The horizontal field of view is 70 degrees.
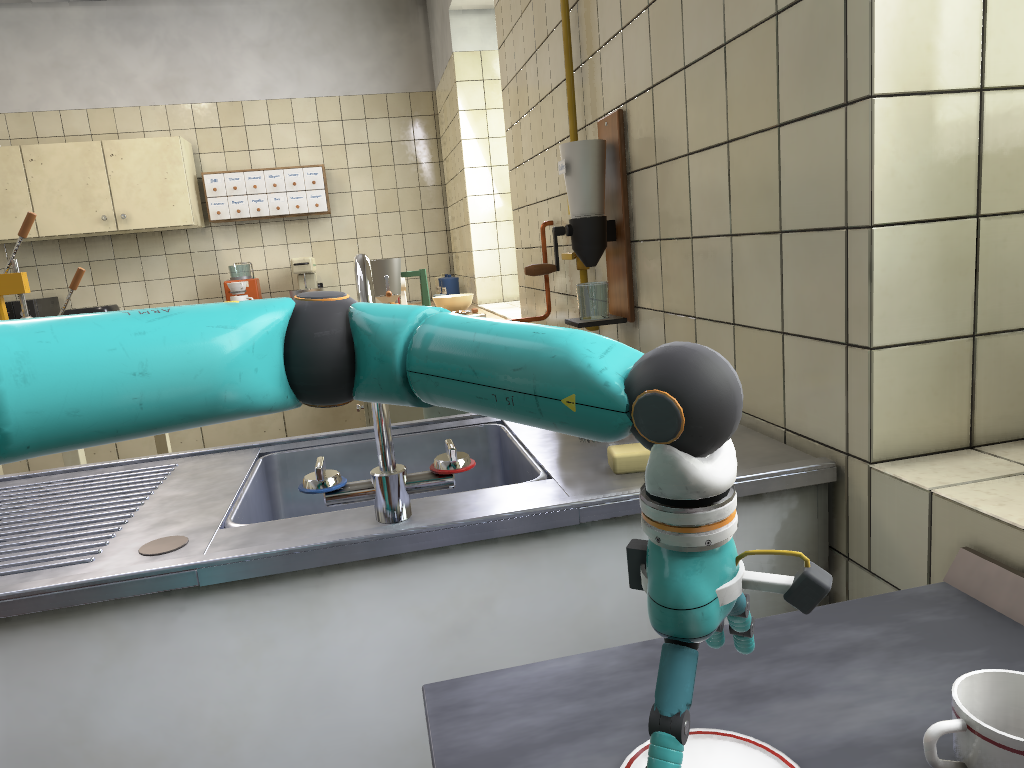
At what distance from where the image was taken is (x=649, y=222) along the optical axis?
1571mm

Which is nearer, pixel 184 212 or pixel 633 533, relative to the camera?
pixel 633 533

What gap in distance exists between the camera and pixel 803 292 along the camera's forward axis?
1.049 m

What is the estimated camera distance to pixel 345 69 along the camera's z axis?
4716mm

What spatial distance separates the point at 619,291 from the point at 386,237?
3.462m

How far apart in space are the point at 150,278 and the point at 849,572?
4715 mm

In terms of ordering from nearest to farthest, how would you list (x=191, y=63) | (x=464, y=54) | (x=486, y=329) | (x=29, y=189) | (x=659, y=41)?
1. (x=486, y=329)
2. (x=659, y=41)
3. (x=464, y=54)
4. (x=29, y=189)
5. (x=191, y=63)

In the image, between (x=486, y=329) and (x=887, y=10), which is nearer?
(x=486, y=329)

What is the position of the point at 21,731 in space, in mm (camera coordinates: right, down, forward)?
(-587, 416, 872)

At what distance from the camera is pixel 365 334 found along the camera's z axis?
1.785 feet

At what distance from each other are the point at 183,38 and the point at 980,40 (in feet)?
15.679

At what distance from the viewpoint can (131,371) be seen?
0.465 meters

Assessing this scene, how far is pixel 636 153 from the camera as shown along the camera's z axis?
159.4 centimetres

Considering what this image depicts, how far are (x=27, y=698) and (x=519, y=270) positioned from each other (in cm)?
231.9

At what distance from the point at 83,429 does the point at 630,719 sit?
47.9 cm

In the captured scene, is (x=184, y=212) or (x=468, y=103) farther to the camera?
(x=184, y=212)

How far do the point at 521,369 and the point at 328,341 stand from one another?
0.166 meters

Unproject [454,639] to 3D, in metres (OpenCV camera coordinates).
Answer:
(-0.076, 0.338, 0.963)

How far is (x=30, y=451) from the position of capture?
449 millimetres

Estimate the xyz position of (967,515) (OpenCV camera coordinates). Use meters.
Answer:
(0.500, 0.144, 0.800)

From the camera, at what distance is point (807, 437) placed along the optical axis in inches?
42.81

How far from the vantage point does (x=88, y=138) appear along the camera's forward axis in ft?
14.736

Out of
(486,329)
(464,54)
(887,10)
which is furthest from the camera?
(464,54)
